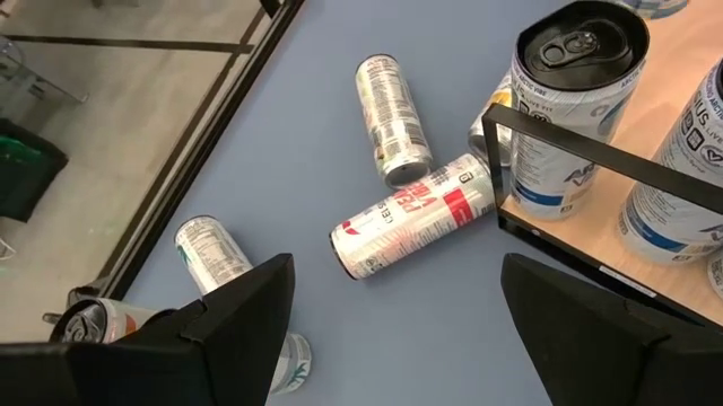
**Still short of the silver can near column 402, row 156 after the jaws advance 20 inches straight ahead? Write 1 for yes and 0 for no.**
0

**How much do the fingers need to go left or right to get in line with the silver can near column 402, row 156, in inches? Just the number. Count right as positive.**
1.0

